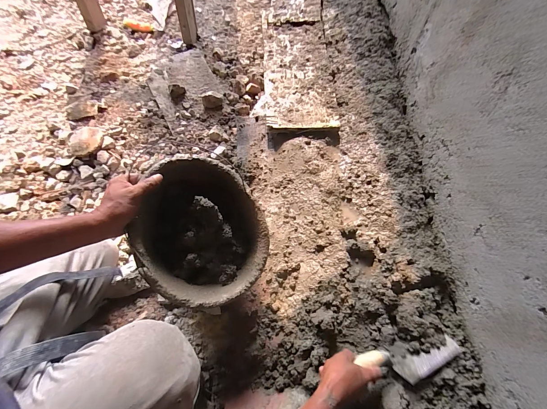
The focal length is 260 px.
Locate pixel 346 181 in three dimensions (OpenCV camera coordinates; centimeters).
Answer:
(20.1, -6.3, 71.7)

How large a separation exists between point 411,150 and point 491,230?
0.999 feet

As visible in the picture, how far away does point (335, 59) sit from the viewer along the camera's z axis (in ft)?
2.82

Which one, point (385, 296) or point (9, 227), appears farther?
point (385, 296)

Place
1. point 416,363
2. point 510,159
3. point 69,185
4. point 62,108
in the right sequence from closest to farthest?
point 510,159 → point 416,363 → point 69,185 → point 62,108

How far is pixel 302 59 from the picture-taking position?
0.87 metres

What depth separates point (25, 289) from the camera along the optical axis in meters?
0.42

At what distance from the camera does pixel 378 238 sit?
0.64 meters

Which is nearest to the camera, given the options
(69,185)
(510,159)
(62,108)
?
(510,159)

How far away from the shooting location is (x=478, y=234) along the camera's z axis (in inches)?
20.68

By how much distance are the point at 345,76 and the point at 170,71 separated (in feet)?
1.85

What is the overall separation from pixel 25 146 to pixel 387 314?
1077 mm

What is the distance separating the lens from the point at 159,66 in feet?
2.81

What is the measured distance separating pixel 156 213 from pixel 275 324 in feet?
1.24

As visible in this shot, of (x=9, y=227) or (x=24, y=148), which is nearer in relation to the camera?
(x=9, y=227)

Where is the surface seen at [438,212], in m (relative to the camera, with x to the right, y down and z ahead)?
(0.415, 0.020, 0.646)

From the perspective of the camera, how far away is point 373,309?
581 mm

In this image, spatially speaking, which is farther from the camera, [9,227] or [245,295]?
[245,295]

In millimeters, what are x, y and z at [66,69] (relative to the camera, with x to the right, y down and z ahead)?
(-682, -445, 877)

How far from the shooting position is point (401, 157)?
0.71 metres

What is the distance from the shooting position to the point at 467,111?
55.9 centimetres

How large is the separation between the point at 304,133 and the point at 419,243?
1.411 feet

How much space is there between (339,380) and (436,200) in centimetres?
48.7
